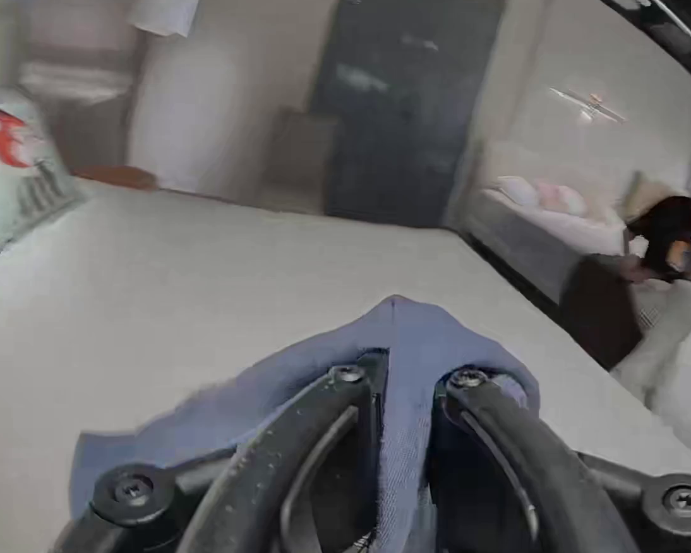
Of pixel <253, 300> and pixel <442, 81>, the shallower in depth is pixel <253, 300>.
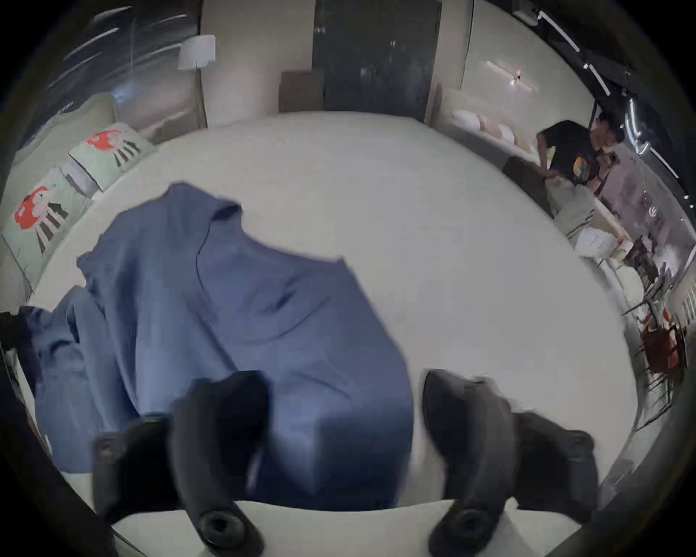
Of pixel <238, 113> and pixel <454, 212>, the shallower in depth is pixel <454, 212>.
